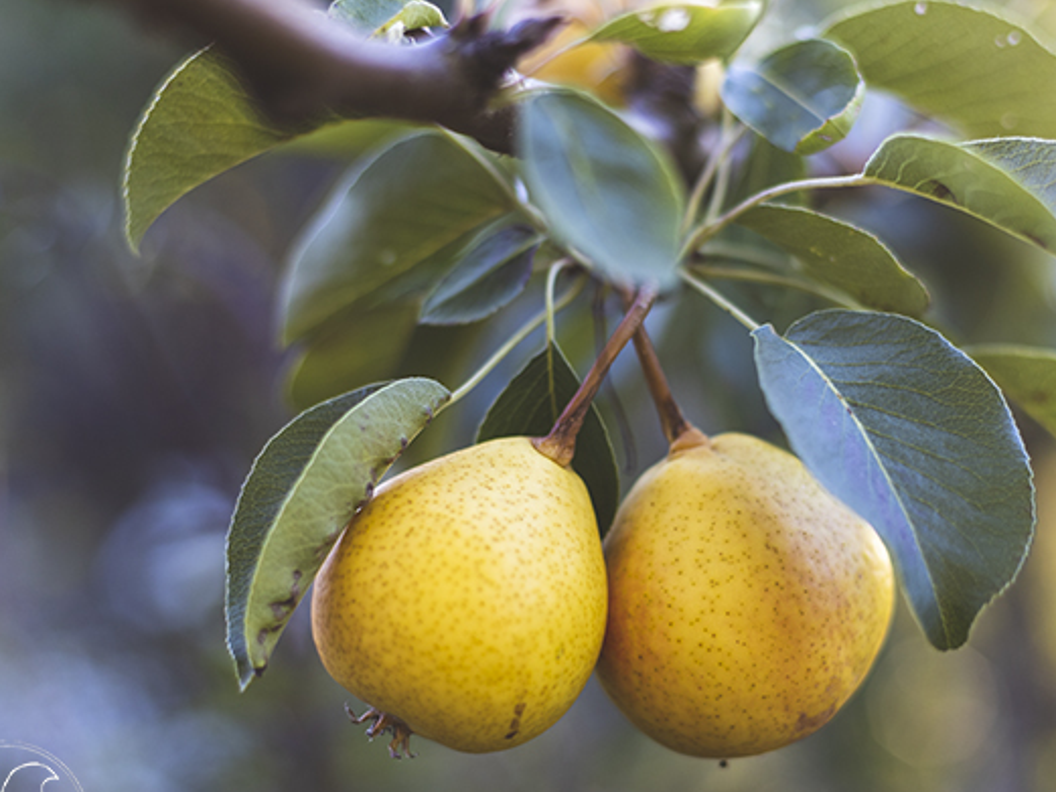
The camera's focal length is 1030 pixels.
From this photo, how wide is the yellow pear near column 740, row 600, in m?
0.056 m
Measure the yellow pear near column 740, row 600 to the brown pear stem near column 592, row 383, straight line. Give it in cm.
5.3 cm
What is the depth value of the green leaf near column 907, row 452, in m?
0.185 m
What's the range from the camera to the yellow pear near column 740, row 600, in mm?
200 mm
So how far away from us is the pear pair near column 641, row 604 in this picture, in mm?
207 mm
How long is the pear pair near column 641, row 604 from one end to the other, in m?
0.111 m
